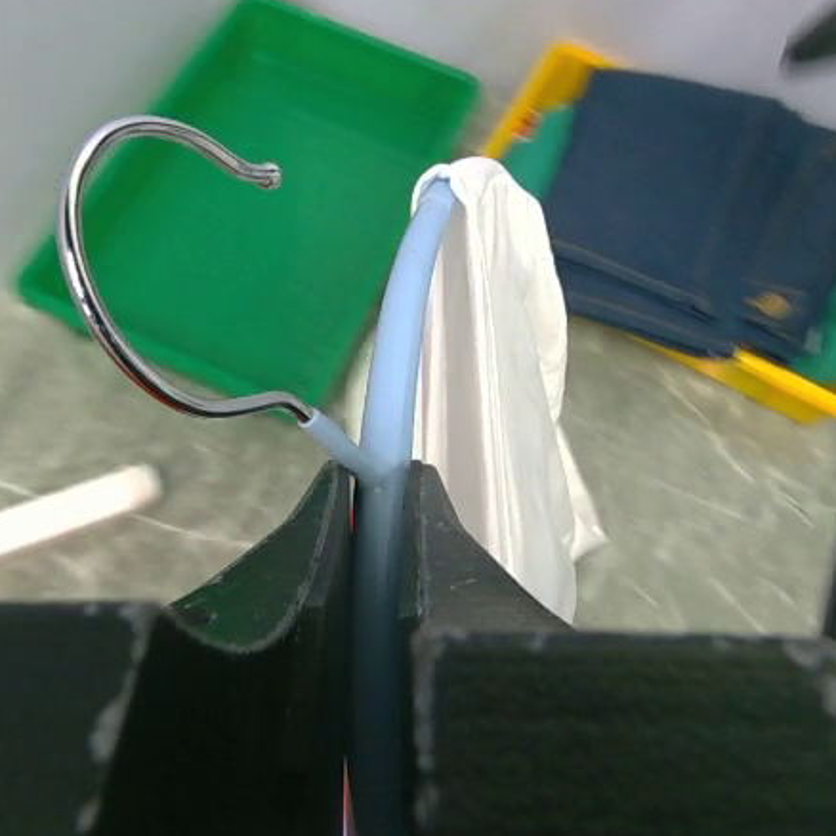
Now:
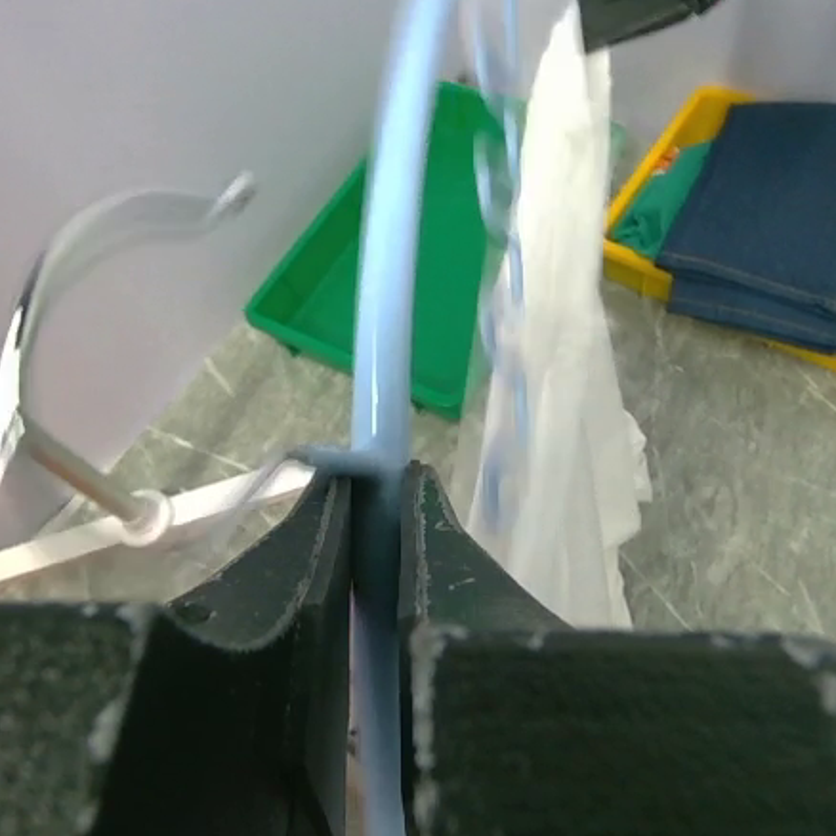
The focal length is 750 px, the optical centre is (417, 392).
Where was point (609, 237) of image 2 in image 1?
hidden
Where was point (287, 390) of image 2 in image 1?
[75, 385]
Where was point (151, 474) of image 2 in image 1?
out of view
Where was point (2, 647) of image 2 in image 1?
on the gripper
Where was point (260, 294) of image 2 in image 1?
[31, 254]
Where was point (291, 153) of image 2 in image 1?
[70, 70]
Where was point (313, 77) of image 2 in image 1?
out of view
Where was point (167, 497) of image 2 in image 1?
out of view
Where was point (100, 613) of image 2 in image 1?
on the gripper
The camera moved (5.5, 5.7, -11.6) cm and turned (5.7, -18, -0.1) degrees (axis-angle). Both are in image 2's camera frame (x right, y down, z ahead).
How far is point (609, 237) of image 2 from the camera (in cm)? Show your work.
Same point in image 1: hidden, so can't triangulate
Depth by eye ≈ 71.2 cm
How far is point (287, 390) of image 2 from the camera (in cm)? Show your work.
Same point in image 1: (75, 385)
Lens distortion: small
With the camera's turn undone = (75, 385) rotated by (-5.7, 18, 0.1) degrees = (331, 457)
Shift in y = 457 - 390 = 67 px
Pixels from centre = 457 - 392 = 65 px
Depth = (focal length × move down - pixels from centre × move ahead) / shift = (750 × 5.7 - 65 × (-11.6)) / 67 = (4275 - (-754)) / 67 = 5029 / 67 = 75.1 cm
